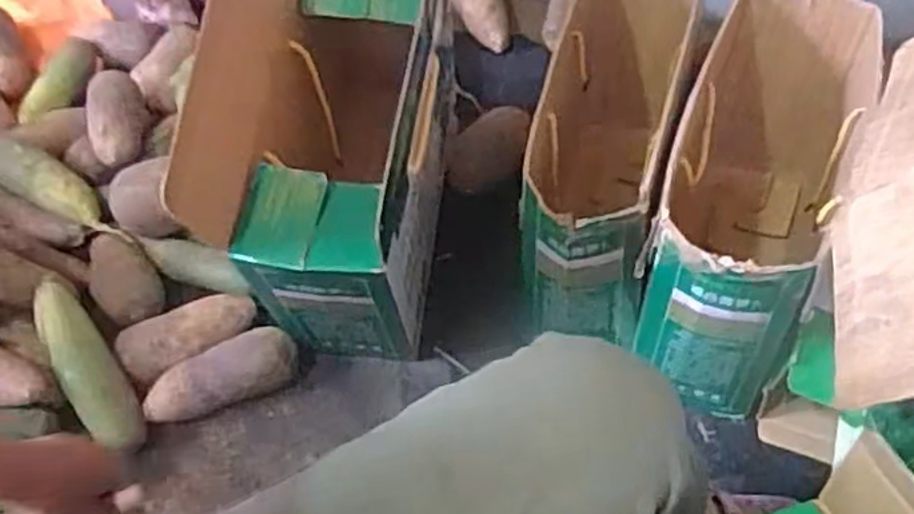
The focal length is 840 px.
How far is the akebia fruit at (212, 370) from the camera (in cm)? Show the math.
Edge pixels: (143, 411), (296, 346)
True size: about 18.5 cm
Apparent size = sqrt((296 - 143)^2 + (411 - 346)^2) = 166 px
Distance = focal length * true size / apparent size = 840 * 18.5 / 166 = 93.6 cm
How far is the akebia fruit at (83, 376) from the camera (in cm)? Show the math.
Edge pixels: (38, 286), (134, 453)
True size: about 20.9 cm
Apparent size = sqrt((134 - 38)^2 + (453 - 286)^2) = 193 px
Distance = focal length * true size / apparent size = 840 * 20.9 / 193 = 91.0 cm
